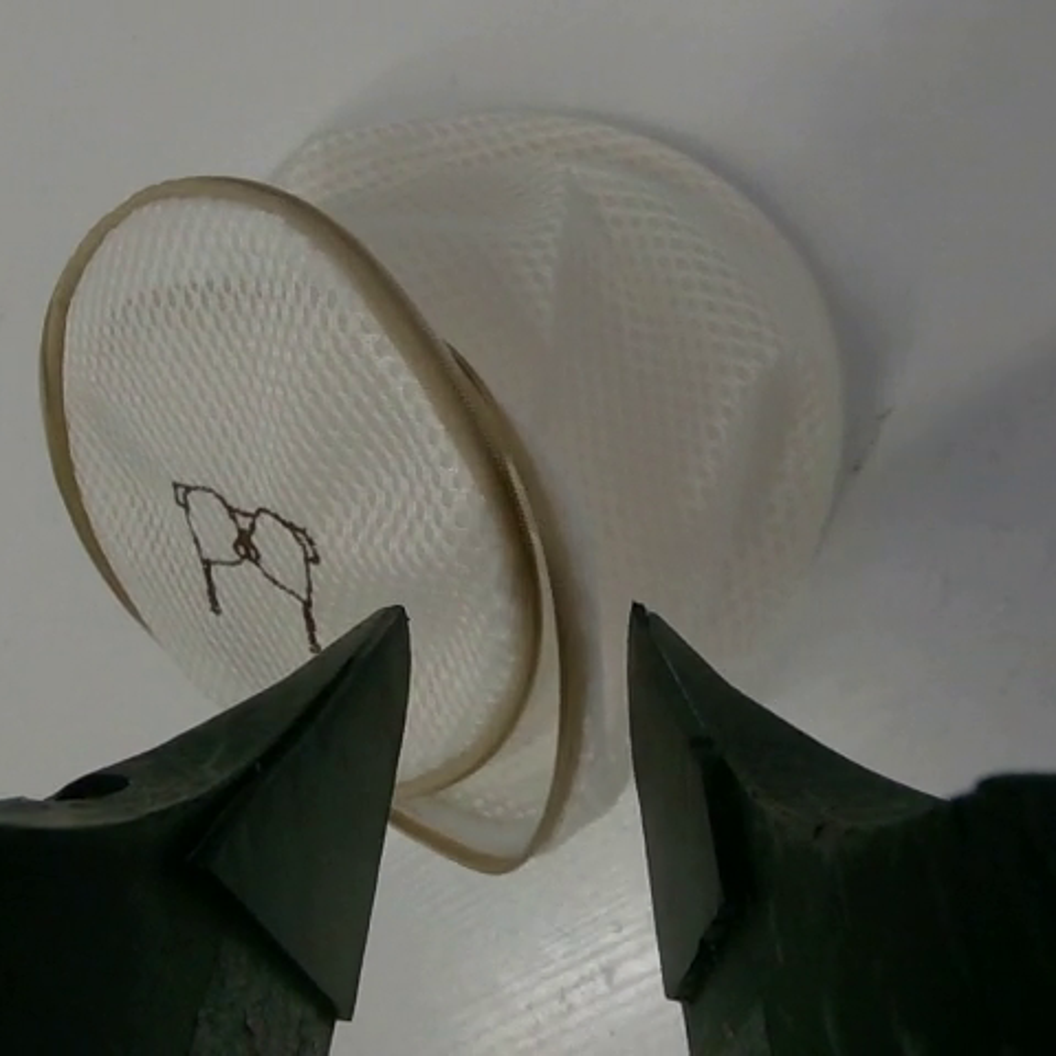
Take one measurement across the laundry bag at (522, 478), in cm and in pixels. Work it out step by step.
Physical span ≈ 18.7 cm
Edges: (117, 209), (760, 637)
Span in pixels = √((760 - 117)² + (637 - 209)²) = 772 px
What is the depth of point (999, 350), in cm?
20.5
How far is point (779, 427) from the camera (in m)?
0.213
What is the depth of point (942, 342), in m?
0.209
